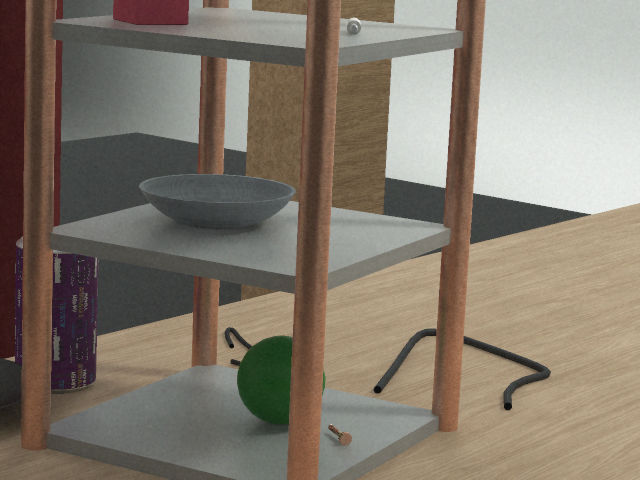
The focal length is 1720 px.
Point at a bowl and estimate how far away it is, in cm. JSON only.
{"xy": [217, 193], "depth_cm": 132.8}
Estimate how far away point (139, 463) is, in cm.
121.5
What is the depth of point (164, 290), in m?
4.870
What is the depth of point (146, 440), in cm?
124.6
